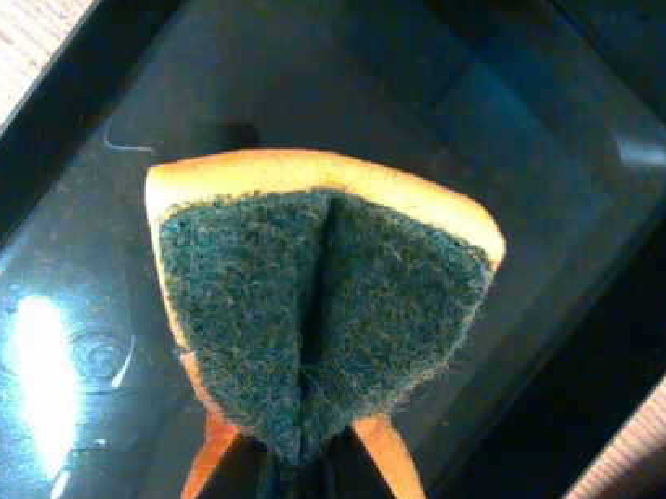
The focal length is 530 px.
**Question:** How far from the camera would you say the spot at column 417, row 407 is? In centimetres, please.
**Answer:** 19.2 cm, roughly.

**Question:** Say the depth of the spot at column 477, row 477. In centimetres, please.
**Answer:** Approximately 19.0 cm.

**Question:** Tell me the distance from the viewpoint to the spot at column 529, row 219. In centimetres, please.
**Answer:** Maybe 18.9 cm.

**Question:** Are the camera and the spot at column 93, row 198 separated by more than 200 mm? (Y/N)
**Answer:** N

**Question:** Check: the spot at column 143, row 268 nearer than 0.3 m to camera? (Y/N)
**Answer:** Y

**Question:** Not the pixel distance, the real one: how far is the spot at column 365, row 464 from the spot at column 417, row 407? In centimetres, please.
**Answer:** They're about 12.6 cm apart.

